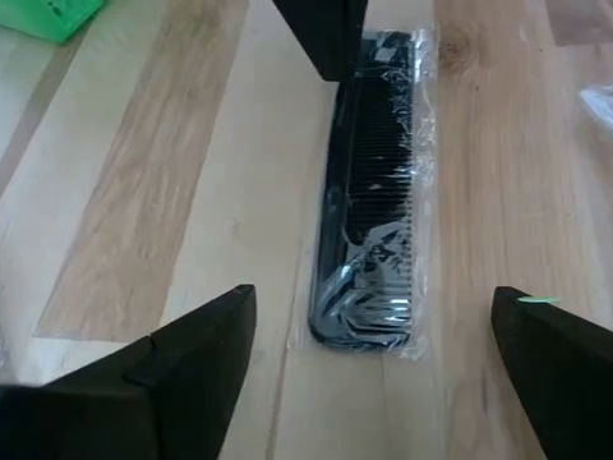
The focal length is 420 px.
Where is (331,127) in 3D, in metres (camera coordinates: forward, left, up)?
(0.155, -0.010, 0.038)

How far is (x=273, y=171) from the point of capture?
152mm

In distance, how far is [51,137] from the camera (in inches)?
7.61

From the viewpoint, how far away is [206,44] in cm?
19.8

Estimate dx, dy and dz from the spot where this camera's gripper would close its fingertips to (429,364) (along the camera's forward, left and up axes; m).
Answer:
(0.000, -0.015, -0.017)

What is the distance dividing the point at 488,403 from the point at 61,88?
226 mm

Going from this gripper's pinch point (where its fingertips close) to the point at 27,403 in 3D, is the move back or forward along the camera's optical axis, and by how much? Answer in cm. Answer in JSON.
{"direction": "back", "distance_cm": 6.8}

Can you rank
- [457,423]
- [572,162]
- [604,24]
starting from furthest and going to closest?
[604,24]
[572,162]
[457,423]

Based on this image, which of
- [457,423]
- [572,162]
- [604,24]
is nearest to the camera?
[457,423]

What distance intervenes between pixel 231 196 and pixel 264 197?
13 mm

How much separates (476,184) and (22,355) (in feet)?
0.52

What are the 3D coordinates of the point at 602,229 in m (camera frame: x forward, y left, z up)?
(0.112, -0.085, 0.000)

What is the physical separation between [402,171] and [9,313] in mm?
146

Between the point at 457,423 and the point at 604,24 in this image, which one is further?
the point at 604,24

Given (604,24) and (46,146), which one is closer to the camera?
(604,24)

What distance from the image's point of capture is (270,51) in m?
0.18

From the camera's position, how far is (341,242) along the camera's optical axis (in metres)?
0.13

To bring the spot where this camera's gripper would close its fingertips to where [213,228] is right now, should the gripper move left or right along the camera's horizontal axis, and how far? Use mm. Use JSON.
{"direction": "left", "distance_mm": 50}

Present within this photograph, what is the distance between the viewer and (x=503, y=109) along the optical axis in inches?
5.49

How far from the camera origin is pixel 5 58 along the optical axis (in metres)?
0.23

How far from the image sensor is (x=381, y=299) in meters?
0.12

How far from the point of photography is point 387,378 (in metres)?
0.11

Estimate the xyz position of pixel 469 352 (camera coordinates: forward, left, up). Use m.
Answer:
(0.107, -0.043, -0.032)

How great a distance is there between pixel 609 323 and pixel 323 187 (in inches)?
3.64

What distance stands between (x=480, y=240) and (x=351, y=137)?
5.9 cm

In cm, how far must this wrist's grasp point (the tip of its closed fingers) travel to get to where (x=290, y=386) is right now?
3.4
